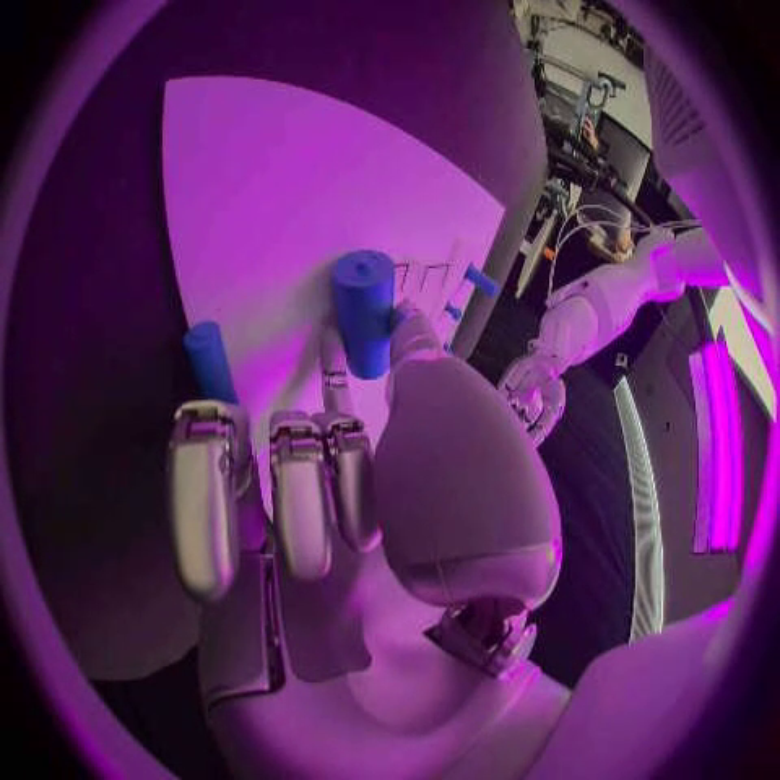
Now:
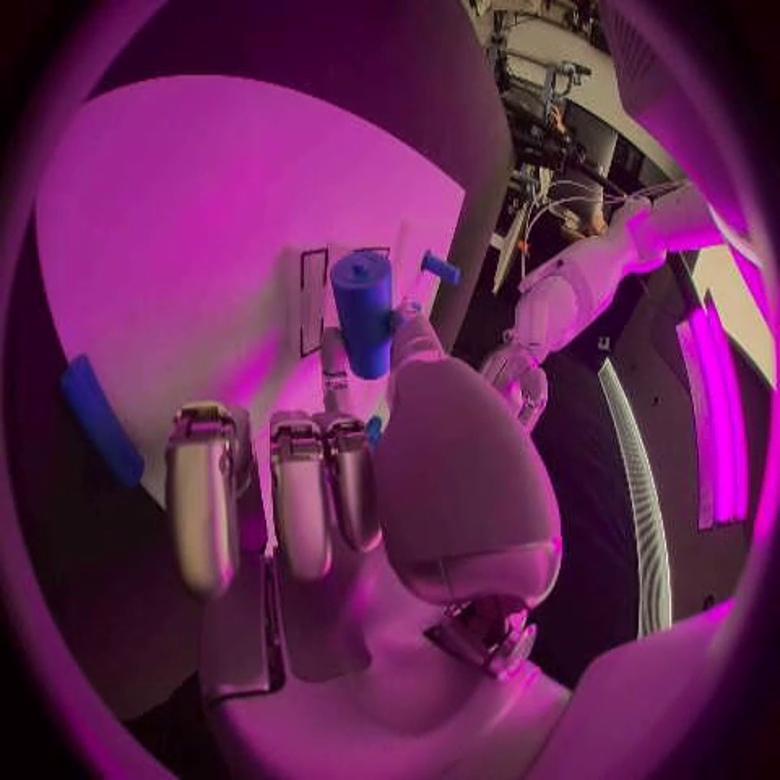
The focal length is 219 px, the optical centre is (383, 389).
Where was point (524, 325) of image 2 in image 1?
[547, 337]
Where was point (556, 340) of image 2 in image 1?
[576, 354]
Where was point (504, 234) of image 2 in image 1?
[532, 240]
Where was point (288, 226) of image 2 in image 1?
[376, 242]
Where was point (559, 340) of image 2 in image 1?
[579, 354]
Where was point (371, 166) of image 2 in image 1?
[439, 194]
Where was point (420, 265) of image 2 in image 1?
[462, 277]
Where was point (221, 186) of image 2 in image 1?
[335, 202]
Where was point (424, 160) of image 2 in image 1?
[477, 186]
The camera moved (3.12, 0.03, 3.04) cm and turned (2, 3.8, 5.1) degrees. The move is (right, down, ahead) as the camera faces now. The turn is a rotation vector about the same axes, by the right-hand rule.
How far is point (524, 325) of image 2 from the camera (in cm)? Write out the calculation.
Match in image 1: (547, 337)
Lens distortion: too large to triangulate
Depth ~ 29.9 cm
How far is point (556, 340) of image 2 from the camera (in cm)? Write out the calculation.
Match in image 1: (576, 354)
Lens distortion: too large to triangulate
Depth ~ 27.6 cm
